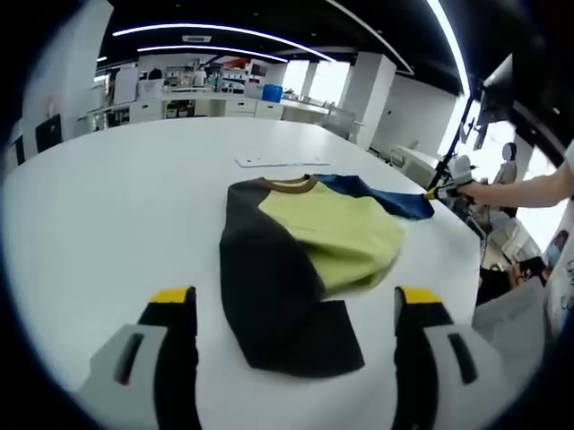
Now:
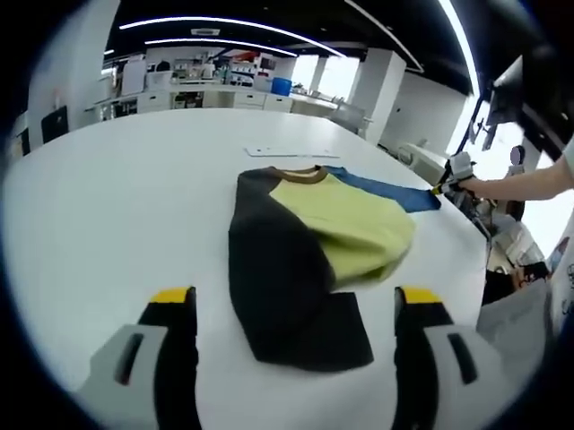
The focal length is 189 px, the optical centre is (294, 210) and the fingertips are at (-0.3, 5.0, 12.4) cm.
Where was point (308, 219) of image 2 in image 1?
[297, 231]
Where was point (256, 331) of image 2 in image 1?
[248, 341]
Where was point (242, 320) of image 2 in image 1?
[235, 330]
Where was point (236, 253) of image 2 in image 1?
[227, 265]
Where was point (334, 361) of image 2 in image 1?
[325, 367]
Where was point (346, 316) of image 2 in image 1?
[336, 324]
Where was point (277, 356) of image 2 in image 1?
[270, 363]
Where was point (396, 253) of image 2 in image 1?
[386, 260]
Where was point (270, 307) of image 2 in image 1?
[261, 317]
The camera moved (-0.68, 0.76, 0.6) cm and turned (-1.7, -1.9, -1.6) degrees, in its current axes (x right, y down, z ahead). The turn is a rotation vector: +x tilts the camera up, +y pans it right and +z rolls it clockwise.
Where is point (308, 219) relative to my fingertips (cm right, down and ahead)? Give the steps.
Same point in image 1: (297, 231)
Lens distortion: small
With the camera's turn undone = (297, 231) rotated by (1.7, 1.9, 1.6) degrees = (303, 226)
Shift in y = 226 − 219 = 7 px, too small to triangulate
Depth ≈ 23.4 cm
Right of the camera = (x − centre x) × depth / focal length = (308 − 294) × 23.4 / 189 = 1.7 cm
Down from the camera = (y − centre y) × depth / focal length = (219 − 210) × 23.4 / 189 = 1.1 cm
From the fingertips = (right, down, depth) − fingertips = (1.7, 1.1, 23.4) − (-0.3, 5.0, 12.4) = (2.0, -3.9, 11.0) cm
Would the fingertips close on that exact spot? no
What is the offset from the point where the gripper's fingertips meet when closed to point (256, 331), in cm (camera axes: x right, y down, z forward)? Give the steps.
Same point in image 1: (248, 341)
Lens distortion: too large to triangulate
Depth ≈ 13.1 cm
Right of the camera ≈ -3.2 cm
Down from the camera ≈ 10.1 cm
From the fingertips = (right, down, depth) − fingertips = (-3.2, 10.1, 13.1) − (-0.3, 5.0, 12.4) = (-2.9, 5.1, 0.7) cm
Would the fingertips close on that exact spot? no
